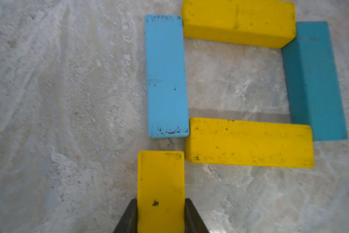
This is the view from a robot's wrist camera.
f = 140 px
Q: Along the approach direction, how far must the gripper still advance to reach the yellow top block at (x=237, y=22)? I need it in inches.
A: 3
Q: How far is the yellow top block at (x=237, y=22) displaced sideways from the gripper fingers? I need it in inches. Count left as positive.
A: -2
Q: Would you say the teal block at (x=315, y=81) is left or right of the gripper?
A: right
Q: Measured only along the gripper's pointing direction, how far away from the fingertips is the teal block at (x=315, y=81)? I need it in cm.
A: 5
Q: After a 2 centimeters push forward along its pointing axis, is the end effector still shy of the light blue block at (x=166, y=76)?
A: Yes
